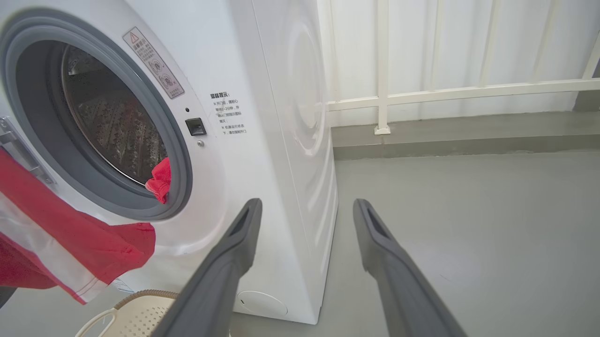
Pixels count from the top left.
**Question:** Checking: how far is the surface at (276, 156) from my camera right now?
**Answer:** 28.3 centimetres.

**Question:** Let me know the depth of the surface at (260, 265).
**Answer:** 39.0 centimetres.

**Question:** Distance from the surface at (276, 156) to the surface at (476, 216)?
**Answer:** 69.4 centimetres.

**Question:** What depth does the camera see the surface at (388, 78) at?
**Answer:** 104.2 centimetres.

**Question:** Tell me if the surface at (90, 18) is beyond 50 centimetres from the camera. Yes or no?
**Answer:** No.

**Question:** State how much farther from the camera the surface at (359, 17) is than the surface at (476, 216).
**Answer:** 27.3 centimetres.

**Question:** how far between the surface at (359, 17) and the surface at (45, 172)
**Answer:** 114.2 centimetres.

**Question:** How far off is the surface at (45, 172) from whoever took this picture?
**Answer:** 42.0 centimetres.

